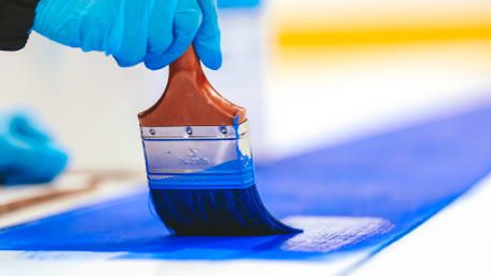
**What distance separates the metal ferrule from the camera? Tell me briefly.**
That's 83.3 cm.

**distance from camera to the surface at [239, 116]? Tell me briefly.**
81.9 cm.

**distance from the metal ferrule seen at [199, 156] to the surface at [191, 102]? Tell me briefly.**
The distance is about 3.8 cm.

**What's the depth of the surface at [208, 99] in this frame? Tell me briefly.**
I'd estimate 82.8 cm.

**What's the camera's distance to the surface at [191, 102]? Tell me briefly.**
Roughly 83.4 cm from the viewpoint.

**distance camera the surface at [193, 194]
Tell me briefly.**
I'd estimate 84.5 cm.

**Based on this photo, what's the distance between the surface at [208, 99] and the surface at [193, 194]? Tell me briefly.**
Estimated: 6.9 cm.

